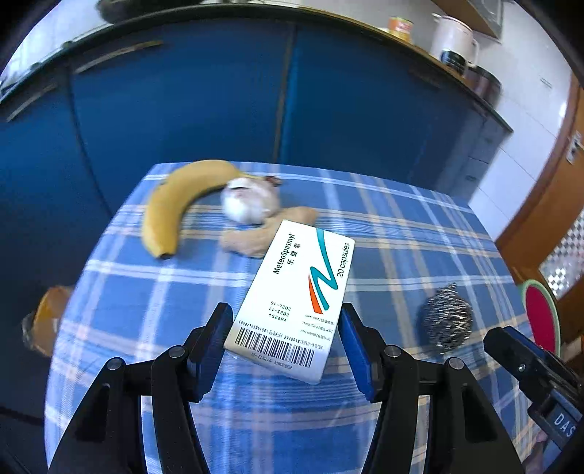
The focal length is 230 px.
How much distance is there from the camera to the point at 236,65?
26.8 cm

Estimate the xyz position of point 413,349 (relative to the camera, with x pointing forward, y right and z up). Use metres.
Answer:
(0.148, 0.102, -0.081)

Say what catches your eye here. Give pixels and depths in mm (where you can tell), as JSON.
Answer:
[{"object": "garlic bulb", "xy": [249, 204], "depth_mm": 195}, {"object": "banana", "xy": [171, 207], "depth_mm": 188}, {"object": "white medicine box", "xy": [295, 302], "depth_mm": 111}, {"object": "ginger root", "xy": [251, 240], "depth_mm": 182}, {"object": "scourer", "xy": [445, 319], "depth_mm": 133}, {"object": "orange bag", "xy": [43, 319]}]

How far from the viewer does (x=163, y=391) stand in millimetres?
52

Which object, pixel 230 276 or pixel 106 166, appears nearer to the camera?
pixel 230 276

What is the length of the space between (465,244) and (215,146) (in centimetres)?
44.4

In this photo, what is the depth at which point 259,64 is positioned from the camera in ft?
0.918

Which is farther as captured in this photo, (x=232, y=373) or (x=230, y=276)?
(x=230, y=276)

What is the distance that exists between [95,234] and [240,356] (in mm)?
509

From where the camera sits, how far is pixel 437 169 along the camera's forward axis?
26.23 inches

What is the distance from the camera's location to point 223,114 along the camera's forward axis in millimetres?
332

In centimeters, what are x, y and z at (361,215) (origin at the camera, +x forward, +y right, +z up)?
(24.3, 8.4, 3.8)

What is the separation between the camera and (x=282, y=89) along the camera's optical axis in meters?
0.330

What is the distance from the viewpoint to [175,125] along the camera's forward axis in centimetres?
31.0

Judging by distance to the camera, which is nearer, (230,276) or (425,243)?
(230,276)

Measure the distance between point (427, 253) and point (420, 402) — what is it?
0.159 meters

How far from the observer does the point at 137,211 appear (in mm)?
213

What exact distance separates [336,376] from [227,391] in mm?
73
